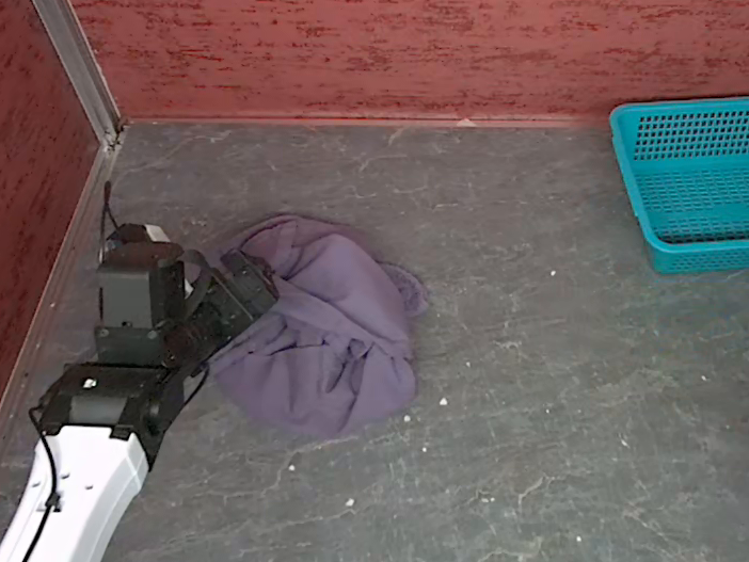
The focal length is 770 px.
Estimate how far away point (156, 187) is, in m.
1.16
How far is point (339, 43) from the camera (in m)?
1.15
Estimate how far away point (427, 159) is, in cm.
119.9
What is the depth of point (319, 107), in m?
1.26
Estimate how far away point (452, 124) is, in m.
1.26
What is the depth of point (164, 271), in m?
0.61
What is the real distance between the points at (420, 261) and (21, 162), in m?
0.55
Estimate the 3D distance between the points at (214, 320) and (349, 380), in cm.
25.2
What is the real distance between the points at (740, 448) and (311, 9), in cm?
80.2
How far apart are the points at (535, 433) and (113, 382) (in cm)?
51.9
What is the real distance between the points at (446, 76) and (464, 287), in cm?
34.2
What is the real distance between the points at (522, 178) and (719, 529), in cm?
54.2
